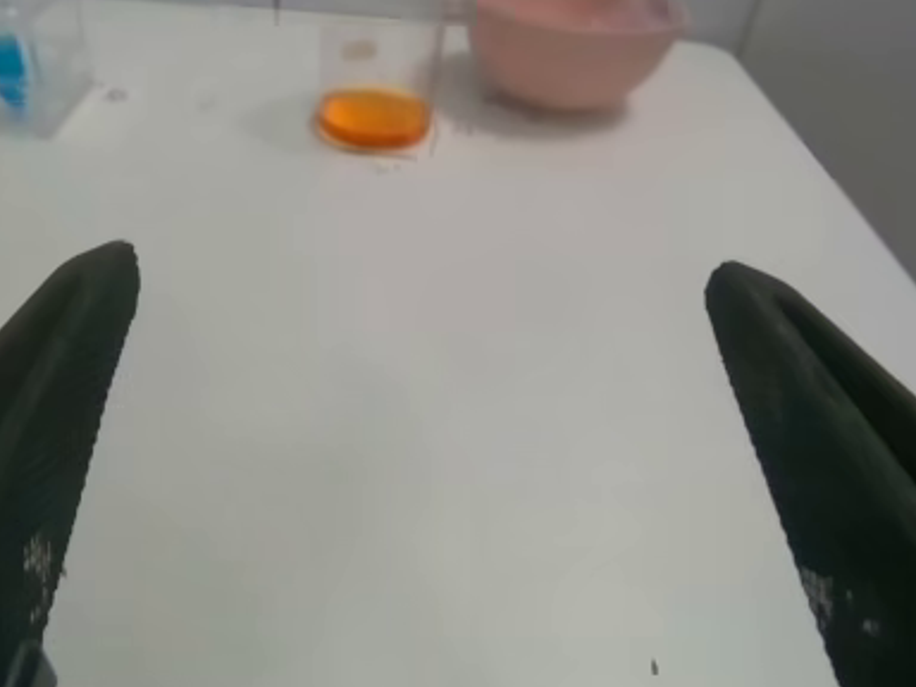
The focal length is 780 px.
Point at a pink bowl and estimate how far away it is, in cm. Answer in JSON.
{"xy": [592, 1], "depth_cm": 56.5}
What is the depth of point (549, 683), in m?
0.225
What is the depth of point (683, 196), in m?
0.450
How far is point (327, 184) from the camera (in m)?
0.440
